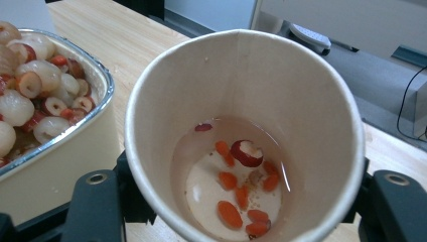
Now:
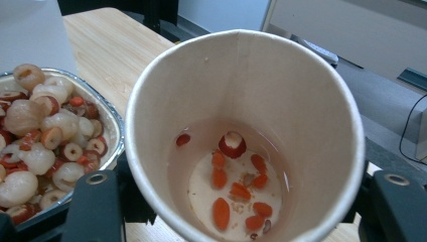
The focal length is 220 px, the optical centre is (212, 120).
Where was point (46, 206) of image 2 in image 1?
[29, 163]
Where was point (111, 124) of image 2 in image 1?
[98, 80]
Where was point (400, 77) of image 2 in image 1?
[394, 55]
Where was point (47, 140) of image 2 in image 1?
[23, 85]
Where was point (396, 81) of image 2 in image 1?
[390, 59]
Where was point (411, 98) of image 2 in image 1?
[405, 77]
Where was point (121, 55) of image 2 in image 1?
[109, 38]
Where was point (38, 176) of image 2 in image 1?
[16, 129]
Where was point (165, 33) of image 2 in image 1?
hidden
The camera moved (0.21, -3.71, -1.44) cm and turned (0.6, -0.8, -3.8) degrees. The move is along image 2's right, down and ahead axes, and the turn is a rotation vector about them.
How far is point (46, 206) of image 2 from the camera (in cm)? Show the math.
Same point in image 1: (29, 163)
Lens distortion: small
Without the rotation = (29, 163) rotated by (-0.6, 0.8, 3.8) degrees = (31, 153)
Shift in y = 153 - 206 = -53 px
Pixels from centre = 153 - 120 = 33 px
Depth = (focal length · move down - pixels from centre · move ahead) / shift = (220 · (-3.71) - 33 · (-1.44)) / (-53) = (-816.2 - (-47.52)) / (-53) = -768.68 / (-53) = 14.5 cm
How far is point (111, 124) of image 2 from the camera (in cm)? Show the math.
Same point in image 1: (98, 80)
Lens distortion: small
Without the rotation = (98, 80) rotated by (-0.6, 0.8, 3.8) degrees = (105, 75)
Shift in y = 75 - 124 = -49 px
Pixels from centre = 75 - 120 = -45 px
Depth = (focal length · move down - pixels from centre · move ahead) / shift = (220 · (-3.71) - (-45) · (-1.44)) / (-49) = (-816.2 - 64.8) / (-49) = -881 / (-49) = 18.0 cm
